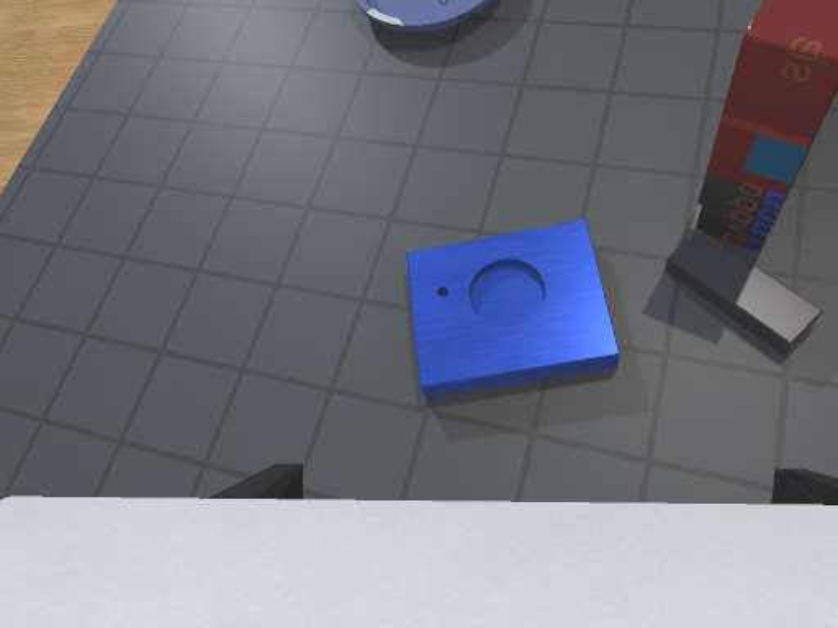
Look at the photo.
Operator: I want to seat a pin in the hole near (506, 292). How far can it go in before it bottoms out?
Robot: 0.6 centimeters
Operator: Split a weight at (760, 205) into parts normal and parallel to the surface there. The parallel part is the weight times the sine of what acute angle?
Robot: 90°
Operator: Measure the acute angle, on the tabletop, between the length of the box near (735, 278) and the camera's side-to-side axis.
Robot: 48°
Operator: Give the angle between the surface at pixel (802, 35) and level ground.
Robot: 0°
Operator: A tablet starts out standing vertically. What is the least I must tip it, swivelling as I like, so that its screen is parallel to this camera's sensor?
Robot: 62°
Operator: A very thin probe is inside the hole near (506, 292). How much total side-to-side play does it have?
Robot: 3.4 centimeters
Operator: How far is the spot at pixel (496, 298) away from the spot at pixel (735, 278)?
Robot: 10.0 centimeters
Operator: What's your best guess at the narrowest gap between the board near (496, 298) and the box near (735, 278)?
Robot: 3.0 centimeters
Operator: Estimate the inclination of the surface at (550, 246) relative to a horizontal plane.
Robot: 0°
